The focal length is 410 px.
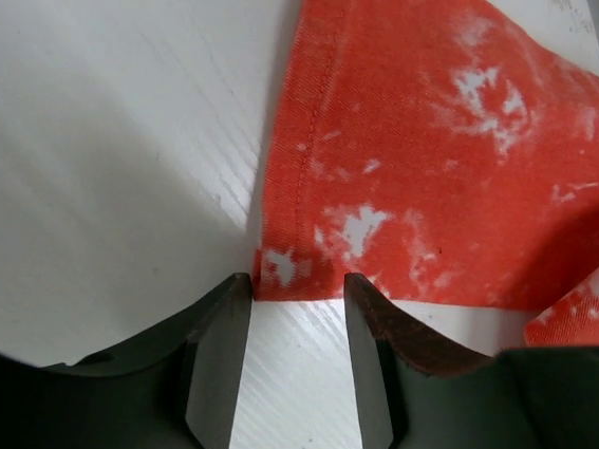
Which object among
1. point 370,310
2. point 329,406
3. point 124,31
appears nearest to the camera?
point 370,310

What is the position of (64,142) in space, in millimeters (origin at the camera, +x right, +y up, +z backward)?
(-69, 24, -123)

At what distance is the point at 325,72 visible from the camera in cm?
14.3

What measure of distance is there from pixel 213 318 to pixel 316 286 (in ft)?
0.222

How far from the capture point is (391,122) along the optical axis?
0.496ft

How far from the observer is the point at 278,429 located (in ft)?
0.546

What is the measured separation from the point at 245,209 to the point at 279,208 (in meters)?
0.012

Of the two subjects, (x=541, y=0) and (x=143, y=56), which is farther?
(x=541, y=0)

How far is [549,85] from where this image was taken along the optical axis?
16.5cm

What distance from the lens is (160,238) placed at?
137mm

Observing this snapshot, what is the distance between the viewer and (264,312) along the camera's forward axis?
157 millimetres

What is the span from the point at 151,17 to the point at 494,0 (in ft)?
0.466

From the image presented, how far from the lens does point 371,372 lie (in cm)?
7.6

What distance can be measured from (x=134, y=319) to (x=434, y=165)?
0.404 ft

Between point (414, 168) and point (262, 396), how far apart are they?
10.7 centimetres

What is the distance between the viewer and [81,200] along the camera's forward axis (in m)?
0.127

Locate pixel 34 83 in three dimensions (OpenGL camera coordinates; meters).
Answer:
(-0.074, 0.039, -0.118)

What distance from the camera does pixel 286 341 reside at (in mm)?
162

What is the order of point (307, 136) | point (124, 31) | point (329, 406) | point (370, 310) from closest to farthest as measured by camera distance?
point (370, 310) → point (124, 31) → point (307, 136) → point (329, 406)

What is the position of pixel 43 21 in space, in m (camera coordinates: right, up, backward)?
(-0.071, 0.056, -0.116)

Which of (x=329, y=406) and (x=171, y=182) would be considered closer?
(x=171, y=182)

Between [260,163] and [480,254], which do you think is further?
[480,254]

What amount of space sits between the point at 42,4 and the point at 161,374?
110 mm
